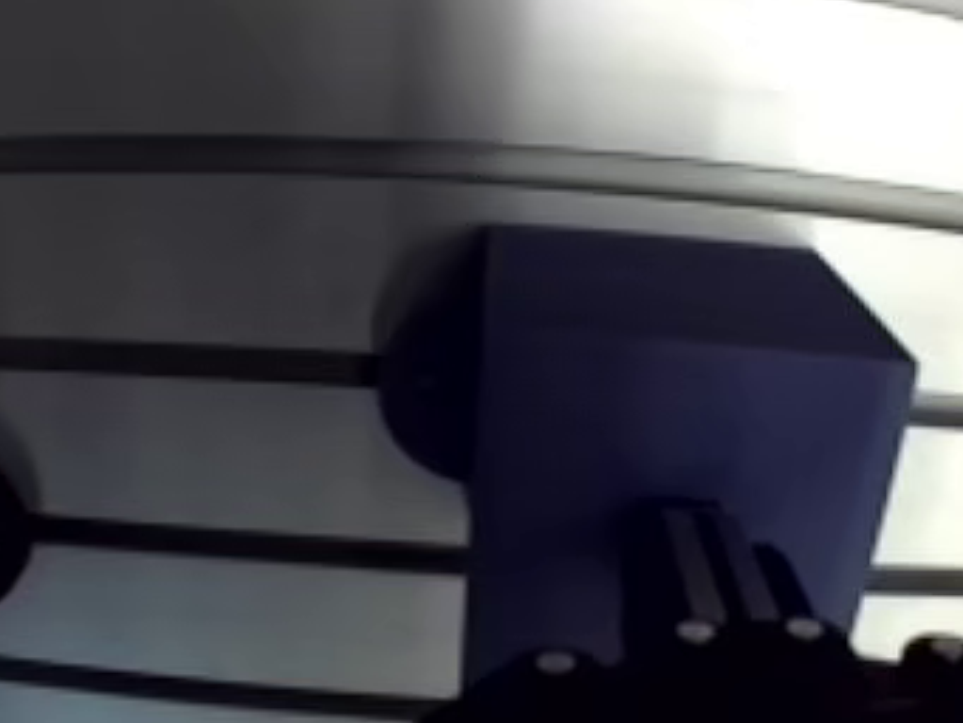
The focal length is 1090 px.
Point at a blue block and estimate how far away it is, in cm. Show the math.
Location: (696, 377)
Edges: (475, 451), (892, 478)
Apparent size = √((892 - 475)² + (478 - 451)²) = 418 px
Real size ≈ 7.3 cm
Depth = focal length × real size / apparent size = 1090 × 7.3 / 418 = 19.0 cm
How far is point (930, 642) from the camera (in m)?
0.133
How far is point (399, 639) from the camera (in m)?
0.285
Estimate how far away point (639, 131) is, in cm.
22.5
